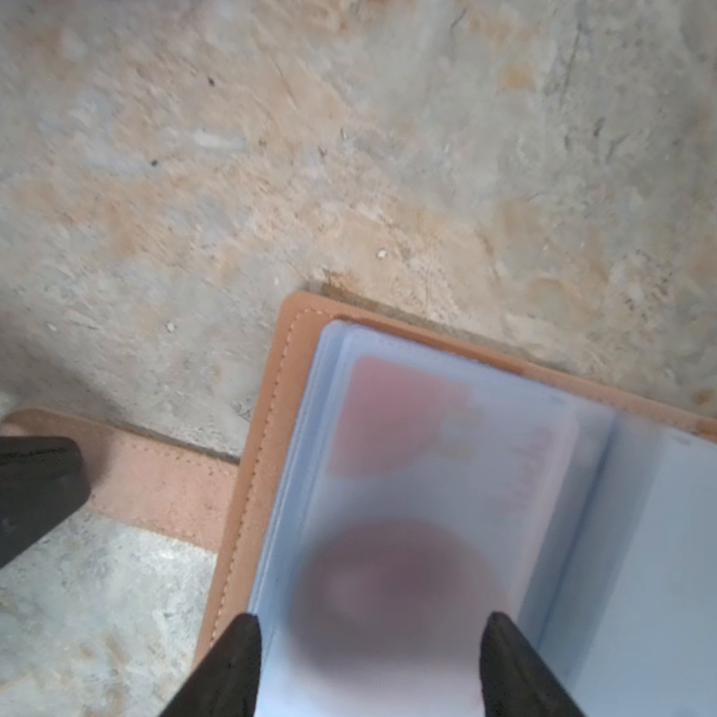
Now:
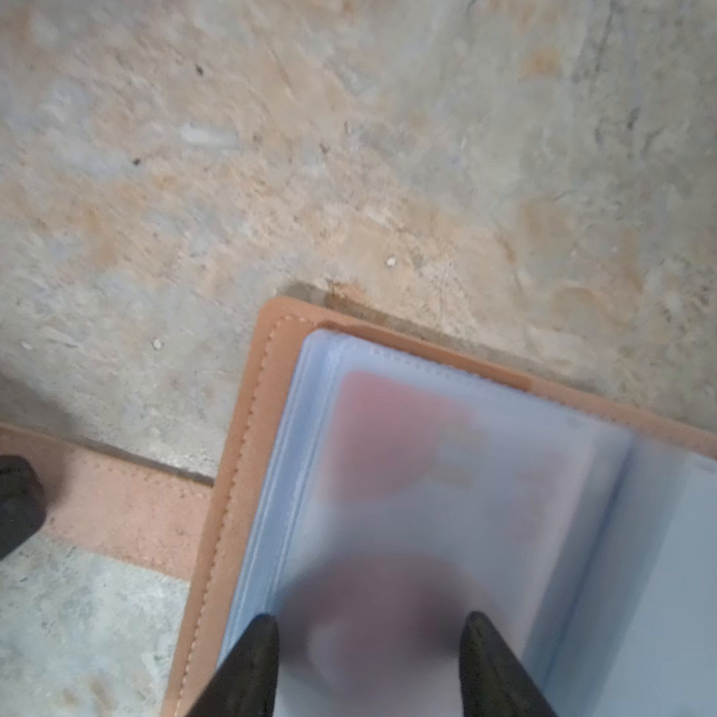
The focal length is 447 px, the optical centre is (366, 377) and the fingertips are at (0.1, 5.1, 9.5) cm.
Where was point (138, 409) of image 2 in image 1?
[153, 386]
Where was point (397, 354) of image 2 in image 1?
[402, 342]
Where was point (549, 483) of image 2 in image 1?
[539, 456]
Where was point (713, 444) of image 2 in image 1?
[689, 421]
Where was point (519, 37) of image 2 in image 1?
[497, 54]
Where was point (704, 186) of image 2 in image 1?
[663, 188]
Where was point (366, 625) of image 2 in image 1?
[377, 586]
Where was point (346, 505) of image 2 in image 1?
[356, 478]
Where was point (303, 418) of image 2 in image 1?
[320, 401]
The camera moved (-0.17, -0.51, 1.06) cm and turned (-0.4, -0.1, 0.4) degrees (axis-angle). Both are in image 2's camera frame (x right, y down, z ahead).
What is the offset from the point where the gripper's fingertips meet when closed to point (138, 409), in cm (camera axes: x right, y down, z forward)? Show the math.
Match in image 1: (153, 386)
Lens distortion: small
With the camera's turn undone = (153, 386) rotated by (0.4, 0.1, -0.4) degrees = (154, 384)
Parallax in y = 384 - 409 = -25 px
Pixels from centre = 384 - 377 = 7 px
Depth = (focal length · move down - pixels from centre · move ahead) / parallax = (447 · (-0.51) - 7 · 1.06) / (-25) = (-227.97 - 7.42) / (-25) = -235.39 / (-25) = 9.4 cm
Right of the camera = (x - centre x) · depth / focal length = (138 - 366) · 9.4 / 447 = -4.8 cm
Down from the camera = (y - centre y) · depth / focal length = (409 - 377) · 9.4 / 447 = 0.7 cm
Offset = (right, down, depth) - fingertips = (-4.8, 0.7, 9.4) - (0.1, 5.1, 9.5) = (-4.9, -4.4, -0.1) cm
Would closing now pinch that exact spot? no
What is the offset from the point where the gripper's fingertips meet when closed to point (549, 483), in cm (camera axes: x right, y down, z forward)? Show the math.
Match in image 1: (539, 456)
Lens distortion: small
With the camera's turn undone = (539, 456) rotated by (0.4, 0.1, -0.4) degrees = (540, 452)
Parallax in y = 452 - 483 = -31 px
Pixels from centre = 452 - 377 = 75 px
Depth = (focal length · move down - pixels from centre · move ahead) / parallax = (447 · (-0.51) - 75 · 1.06) / (-31) = (-227.97 - 79.5) / (-31) = -307.47 / (-31) = 9.9 cm
Right of the camera ≈ 4.1 cm
Down from the camera ≈ 2.2 cm
Offset = (right, down, depth) - fingertips = (4.1, 2.2, 9.9) - (0.1, 5.1, 9.5) = (4.0, -2.9, 0.4) cm
Would closing now pinch that exact spot? no
